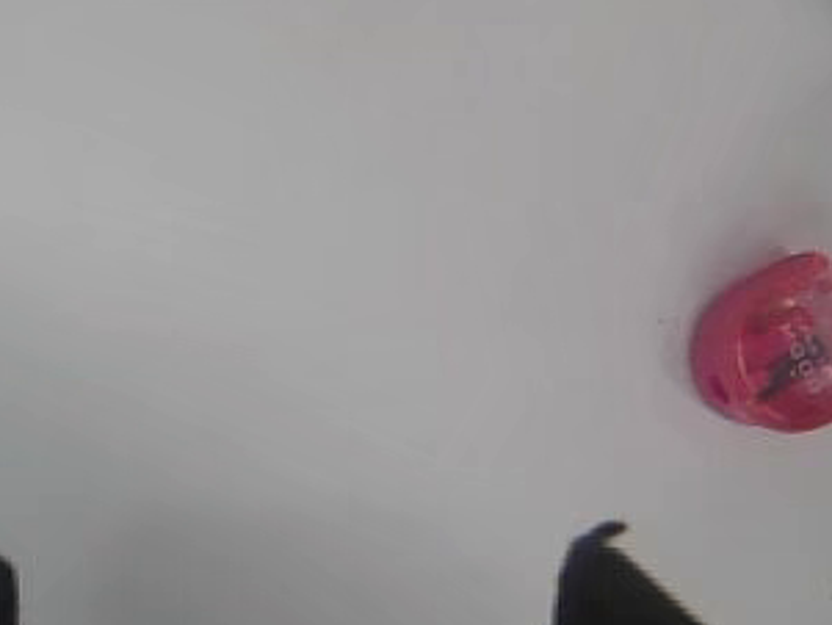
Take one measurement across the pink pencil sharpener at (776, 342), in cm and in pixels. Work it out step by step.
True span ≈ 3.8 cm
Edges: (744, 277), (819, 426)
Apparent span = √((819 - 744)² + (426 - 277)²) = 167 px
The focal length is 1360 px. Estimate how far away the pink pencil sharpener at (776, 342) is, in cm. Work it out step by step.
Distance from the camera = focal length · true span / apparent span = 1360 · 3.8 / 167 = 30.9 cm
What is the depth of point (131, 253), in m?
0.305
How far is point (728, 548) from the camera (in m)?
0.335
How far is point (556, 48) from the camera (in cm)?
32.2
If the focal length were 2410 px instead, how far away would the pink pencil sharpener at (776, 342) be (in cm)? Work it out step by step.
Distance from the camera = focal length · true span / apparent span = 2410 · 3.8 / 167 = 54.8 cm
